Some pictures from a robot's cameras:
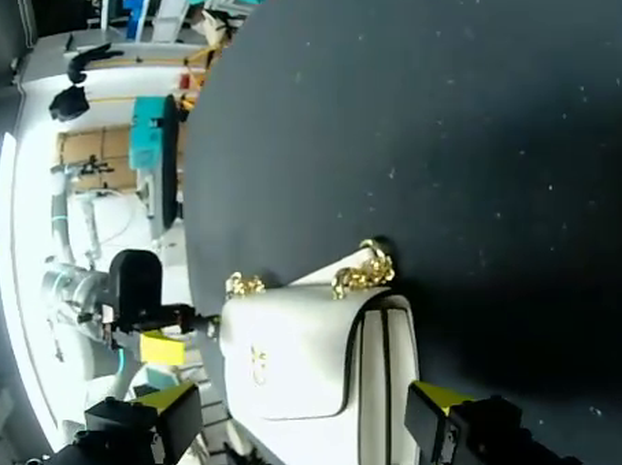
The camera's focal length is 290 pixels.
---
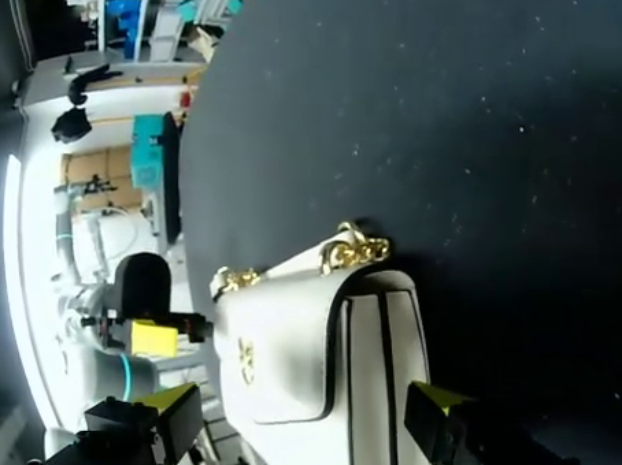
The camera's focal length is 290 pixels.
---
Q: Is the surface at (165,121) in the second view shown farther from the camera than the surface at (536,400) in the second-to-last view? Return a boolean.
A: True
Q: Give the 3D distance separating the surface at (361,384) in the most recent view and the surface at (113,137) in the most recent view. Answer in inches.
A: 139.2 in
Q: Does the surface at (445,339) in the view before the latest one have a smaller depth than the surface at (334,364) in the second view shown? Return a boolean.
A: False
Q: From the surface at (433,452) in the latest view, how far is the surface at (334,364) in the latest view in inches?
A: 2.1 in
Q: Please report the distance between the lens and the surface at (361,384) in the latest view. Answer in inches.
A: 4.1 in
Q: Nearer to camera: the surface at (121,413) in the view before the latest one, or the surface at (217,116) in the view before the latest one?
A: The surface at (121,413) in the view before the latest one
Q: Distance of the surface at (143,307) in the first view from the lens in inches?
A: 11.7 in
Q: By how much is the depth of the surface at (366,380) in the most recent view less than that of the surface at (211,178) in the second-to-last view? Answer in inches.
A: 14.8 in
